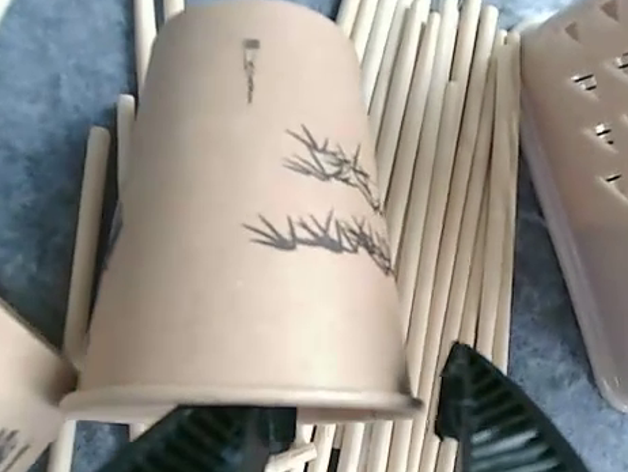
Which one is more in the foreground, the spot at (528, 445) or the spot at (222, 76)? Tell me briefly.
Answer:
The spot at (528, 445), by the look of it.
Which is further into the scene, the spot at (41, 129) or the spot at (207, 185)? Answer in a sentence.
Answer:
The spot at (41, 129) is further away.
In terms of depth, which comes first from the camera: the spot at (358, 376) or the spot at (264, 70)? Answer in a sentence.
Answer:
The spot at (358, 376) is closer to the camera.
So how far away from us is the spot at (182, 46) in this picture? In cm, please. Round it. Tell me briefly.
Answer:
Somewhere near 13 cm.
